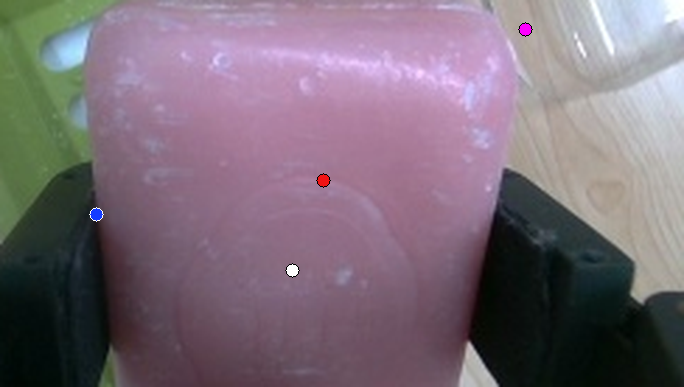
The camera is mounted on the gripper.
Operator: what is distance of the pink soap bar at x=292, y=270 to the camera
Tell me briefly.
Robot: Around 8 cm.
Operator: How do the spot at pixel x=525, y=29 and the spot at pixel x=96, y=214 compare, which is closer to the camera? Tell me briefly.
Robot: the spot at pixel x=96, y=214
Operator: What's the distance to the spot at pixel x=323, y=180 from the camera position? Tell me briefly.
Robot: Approximately 7 cm.
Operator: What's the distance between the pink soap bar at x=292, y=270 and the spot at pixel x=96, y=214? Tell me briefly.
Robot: About 3 cm apart.
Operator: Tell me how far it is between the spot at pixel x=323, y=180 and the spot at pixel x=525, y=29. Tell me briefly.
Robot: 16 cm or so.
